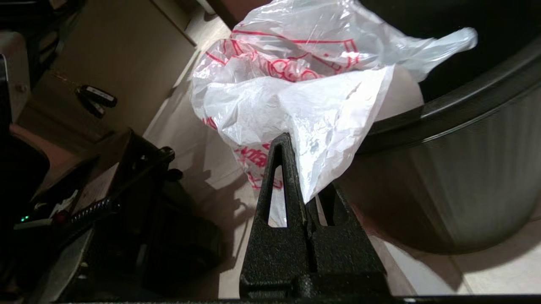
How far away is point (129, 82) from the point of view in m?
1.238

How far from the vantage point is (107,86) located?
1.176 m

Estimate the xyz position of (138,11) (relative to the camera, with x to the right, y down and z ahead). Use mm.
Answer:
(-601, -658, 1259)

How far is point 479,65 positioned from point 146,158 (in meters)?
0.475

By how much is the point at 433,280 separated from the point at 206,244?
0.353 m

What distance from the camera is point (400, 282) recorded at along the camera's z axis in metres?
0.344

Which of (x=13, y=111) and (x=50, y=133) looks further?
(x=50, y=133)

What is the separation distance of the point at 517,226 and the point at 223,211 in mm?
495

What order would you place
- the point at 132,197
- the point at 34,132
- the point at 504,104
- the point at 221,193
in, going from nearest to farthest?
the point at 504,104, the point at 132,197, the point at 221,193, the point at 34,132

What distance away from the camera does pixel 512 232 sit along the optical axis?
29.7 cm

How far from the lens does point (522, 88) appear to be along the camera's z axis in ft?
0.454

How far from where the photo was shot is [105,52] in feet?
3.811

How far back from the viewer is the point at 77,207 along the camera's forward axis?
1.343ft

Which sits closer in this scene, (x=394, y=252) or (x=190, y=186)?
(x=394, y=252)

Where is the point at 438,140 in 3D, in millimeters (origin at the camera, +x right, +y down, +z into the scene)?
(99, -8, 160)

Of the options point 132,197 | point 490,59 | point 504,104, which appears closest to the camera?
point 504,104

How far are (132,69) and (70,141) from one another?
1.355 ft

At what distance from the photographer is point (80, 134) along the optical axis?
108.6 cm

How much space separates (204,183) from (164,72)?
2.850ft

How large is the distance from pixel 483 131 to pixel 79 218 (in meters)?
0.415

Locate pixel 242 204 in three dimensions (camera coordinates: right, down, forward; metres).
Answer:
(-0.059, 0.109, 0.591)

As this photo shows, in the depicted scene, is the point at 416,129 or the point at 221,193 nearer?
the point at 416,129

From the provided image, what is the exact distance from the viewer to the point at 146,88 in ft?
4.246
